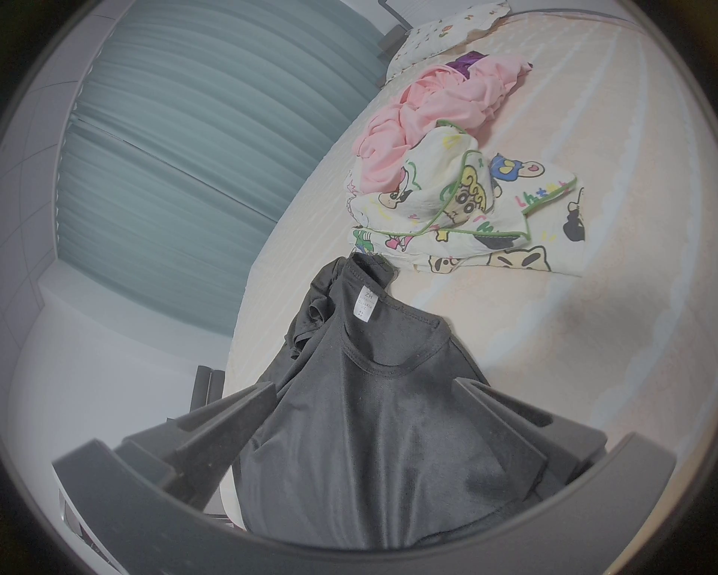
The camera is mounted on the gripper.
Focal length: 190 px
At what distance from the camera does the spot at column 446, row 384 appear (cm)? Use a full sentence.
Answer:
The depth of the spot at column 446, row 384 is 12 cm.
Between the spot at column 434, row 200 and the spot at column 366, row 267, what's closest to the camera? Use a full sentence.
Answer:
Between the spot at column 434, row 200 and the spot at column 366, row 267, the one that comes first in depth is the spot at column 434, row 200.
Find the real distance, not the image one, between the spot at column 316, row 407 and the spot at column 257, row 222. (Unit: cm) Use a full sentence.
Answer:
The distance separating the spot at column 316, row 407 and the spot at column 257, row 222 is roughly 162 cm.
